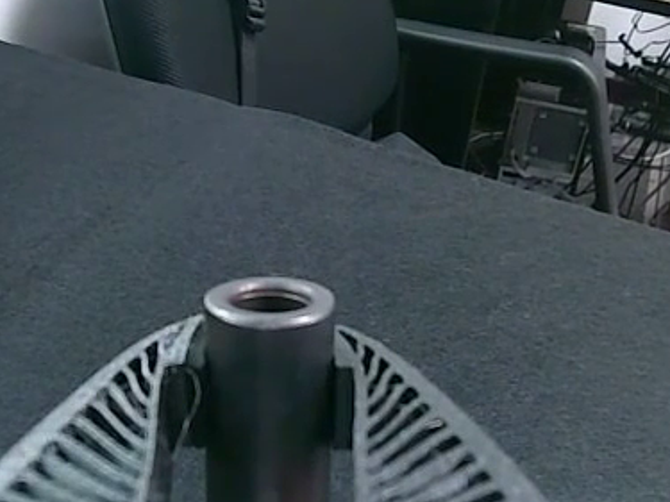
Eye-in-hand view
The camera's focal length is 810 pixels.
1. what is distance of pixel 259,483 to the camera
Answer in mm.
122 millimetres
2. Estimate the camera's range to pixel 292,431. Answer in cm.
12.0 centimetres
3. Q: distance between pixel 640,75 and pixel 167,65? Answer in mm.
1452 millimetres
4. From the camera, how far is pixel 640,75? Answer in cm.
185.9 centimetres
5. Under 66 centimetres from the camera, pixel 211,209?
Yes
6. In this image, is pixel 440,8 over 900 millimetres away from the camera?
Yes
